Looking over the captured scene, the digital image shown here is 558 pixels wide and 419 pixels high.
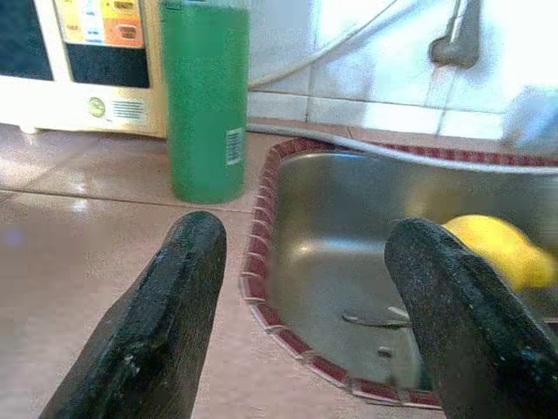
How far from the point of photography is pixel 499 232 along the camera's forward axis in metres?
0.386

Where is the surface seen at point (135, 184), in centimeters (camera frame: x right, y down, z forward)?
(-11.8, -1.9, 28.5)

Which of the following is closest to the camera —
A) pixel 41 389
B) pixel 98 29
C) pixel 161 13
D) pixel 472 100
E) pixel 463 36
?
pixel 41 389

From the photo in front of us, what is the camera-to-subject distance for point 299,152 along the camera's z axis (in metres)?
0.406

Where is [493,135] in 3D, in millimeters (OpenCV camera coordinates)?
(294, -101, 488)

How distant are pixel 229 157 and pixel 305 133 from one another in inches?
7.30

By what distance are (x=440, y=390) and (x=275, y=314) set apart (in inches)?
4.35

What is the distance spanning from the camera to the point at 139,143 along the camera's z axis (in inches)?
14.18

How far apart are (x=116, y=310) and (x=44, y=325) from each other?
0.420 ft

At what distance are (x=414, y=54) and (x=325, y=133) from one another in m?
0.159

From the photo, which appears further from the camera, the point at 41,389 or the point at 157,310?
the point at 41,389

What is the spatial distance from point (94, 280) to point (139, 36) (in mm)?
202

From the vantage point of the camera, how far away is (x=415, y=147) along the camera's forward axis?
0.439 meters

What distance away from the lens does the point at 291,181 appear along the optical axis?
389 mm

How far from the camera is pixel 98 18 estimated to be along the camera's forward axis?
0.909 ft

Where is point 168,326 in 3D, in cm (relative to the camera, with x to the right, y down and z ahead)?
(-2.0, 2.0, 6.1)

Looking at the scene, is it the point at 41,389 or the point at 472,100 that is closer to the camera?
the point at 41,389

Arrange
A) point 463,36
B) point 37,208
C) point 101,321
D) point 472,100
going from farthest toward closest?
point 472,100
point 463,36
point 37,208
point 101,321

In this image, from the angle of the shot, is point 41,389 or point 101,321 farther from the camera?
point 41,389

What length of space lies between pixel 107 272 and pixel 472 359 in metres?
0.183

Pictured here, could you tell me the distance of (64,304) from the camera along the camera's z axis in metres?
0.172

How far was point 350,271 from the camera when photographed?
456 mm

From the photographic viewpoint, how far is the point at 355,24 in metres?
0.432
